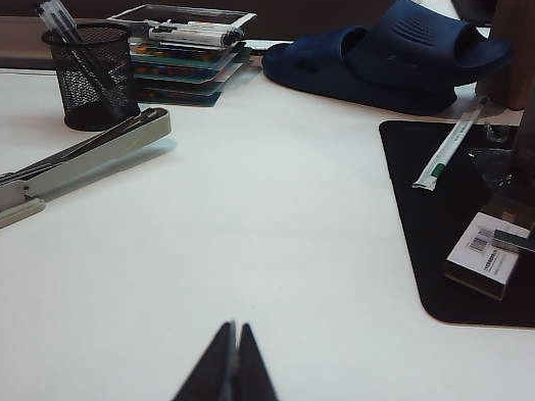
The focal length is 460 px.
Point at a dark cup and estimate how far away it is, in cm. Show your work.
Location: (93, 66)
Opposite edges: (60, 84), (130, 68)
Size in the image = √((130 - 60)² + (84 - 68)²) = 72 px
Real size ≈ 7.6 cm
Depth = focal length × real size / size in the image = 460 × 7.6 / 72 = 48.6 cm
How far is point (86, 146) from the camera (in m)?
0.418
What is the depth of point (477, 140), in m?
0.491
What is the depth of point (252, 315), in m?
0.292
